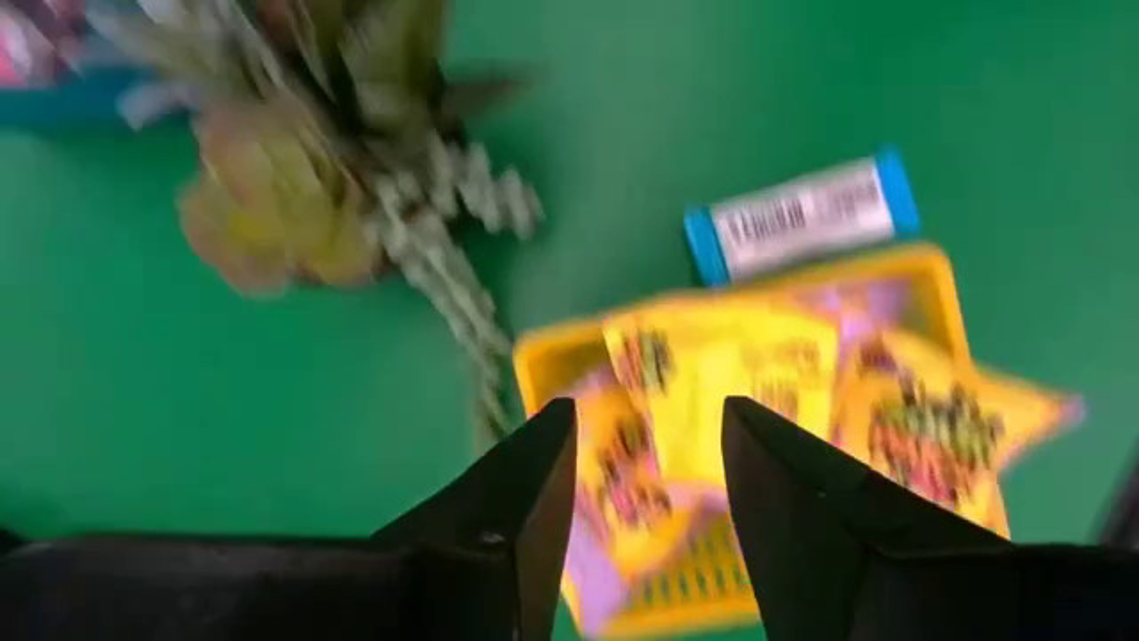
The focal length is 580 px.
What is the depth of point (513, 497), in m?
0.067
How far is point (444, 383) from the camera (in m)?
0.271
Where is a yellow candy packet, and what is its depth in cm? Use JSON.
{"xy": [705, 349], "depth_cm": 19.7}
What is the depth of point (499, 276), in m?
0.268
